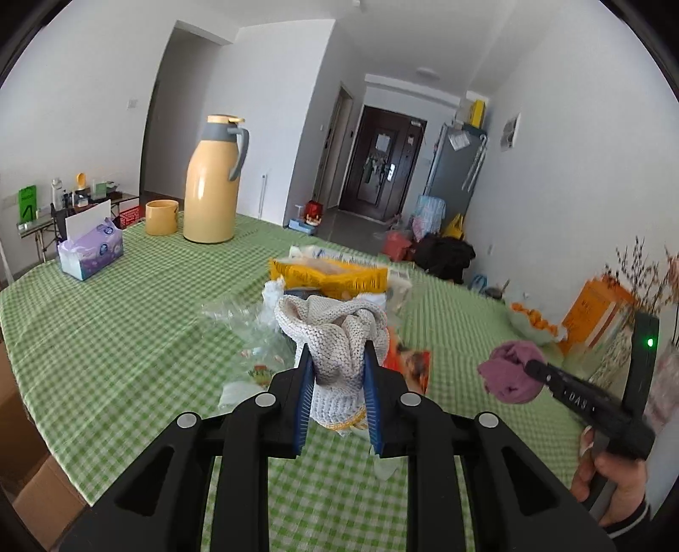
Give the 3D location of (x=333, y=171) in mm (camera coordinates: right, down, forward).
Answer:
(-56, -1901, 4094)

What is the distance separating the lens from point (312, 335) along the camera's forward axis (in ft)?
0.41

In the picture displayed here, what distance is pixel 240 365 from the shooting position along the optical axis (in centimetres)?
30.3

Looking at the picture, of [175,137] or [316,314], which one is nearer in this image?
[316,314]

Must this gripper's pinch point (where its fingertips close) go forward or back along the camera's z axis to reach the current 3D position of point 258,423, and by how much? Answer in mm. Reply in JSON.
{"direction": "back", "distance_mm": 64}

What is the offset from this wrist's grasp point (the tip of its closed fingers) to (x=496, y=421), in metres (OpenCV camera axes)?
(0.050, 0.007, -0.068)

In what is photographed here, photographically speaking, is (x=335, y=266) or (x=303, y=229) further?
(x=303, y=229)

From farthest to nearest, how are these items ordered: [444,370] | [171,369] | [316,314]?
[444,370], [171,369], [316,314]

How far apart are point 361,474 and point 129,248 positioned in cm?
63.4

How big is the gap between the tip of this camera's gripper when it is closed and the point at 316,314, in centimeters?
2.8

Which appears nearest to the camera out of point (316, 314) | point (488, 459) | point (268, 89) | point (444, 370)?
point (488, 459)

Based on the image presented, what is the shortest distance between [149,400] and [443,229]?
10.492 ft

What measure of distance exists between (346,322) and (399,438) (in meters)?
0.08

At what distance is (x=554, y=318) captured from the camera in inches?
32.48

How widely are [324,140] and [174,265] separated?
342.5cm

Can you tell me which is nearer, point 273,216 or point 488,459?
point 488,459

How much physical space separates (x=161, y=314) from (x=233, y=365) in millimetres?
154

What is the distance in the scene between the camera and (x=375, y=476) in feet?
0.69

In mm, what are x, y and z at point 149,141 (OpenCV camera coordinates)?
(-2978, -2297, 2887)

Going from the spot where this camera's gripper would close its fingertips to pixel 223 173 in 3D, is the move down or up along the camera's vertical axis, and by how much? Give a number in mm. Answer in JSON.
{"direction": "up", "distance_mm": 294}

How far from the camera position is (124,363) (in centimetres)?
23.7

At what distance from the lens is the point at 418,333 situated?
0.46 m

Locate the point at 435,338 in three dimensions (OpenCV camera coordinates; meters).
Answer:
(0.185, 0.099, 0.460)

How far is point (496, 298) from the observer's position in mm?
1012

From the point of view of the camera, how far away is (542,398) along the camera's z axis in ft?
1.14

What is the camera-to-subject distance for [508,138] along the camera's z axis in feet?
5.53

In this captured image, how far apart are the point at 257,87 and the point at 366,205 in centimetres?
308.7
